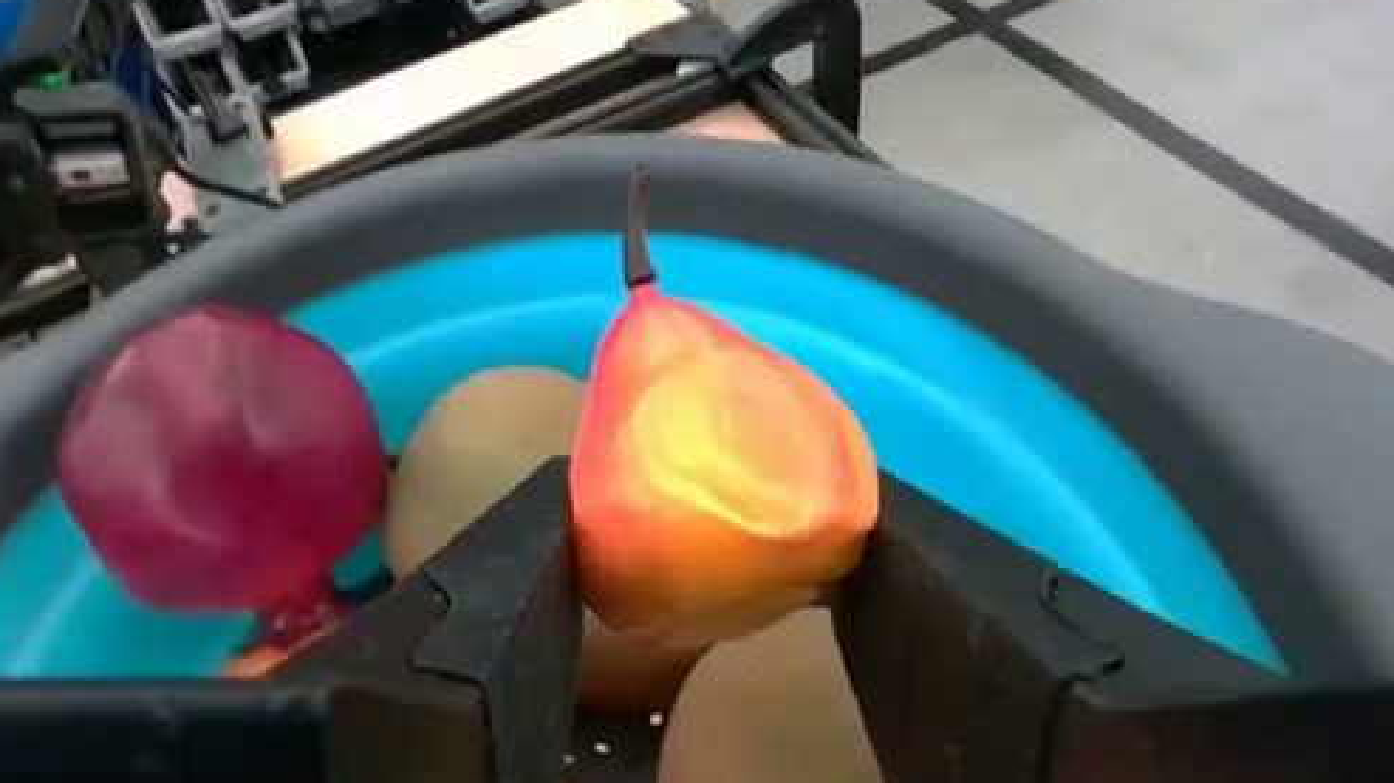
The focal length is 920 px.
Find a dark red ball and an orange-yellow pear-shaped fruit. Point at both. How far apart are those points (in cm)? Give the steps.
Dark red ball: at (224, 470), depth ~ 13.1 cm
Orange-yellow pear-shaped fruit: at (711, 459), depth ~ 8.7 cm
Gap in the image plane ~ 6.5 cm
Depth gap = 13.1 - 8.7 = 4.4 cm
Total distance = sqrt(gap in the image plane**2 + depth gap**2) = sqrt(6.5**2 + 4.4**2) = 7.8 cm
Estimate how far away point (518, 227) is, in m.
0.17
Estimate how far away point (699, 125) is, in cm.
56.5
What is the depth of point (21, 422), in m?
0.14
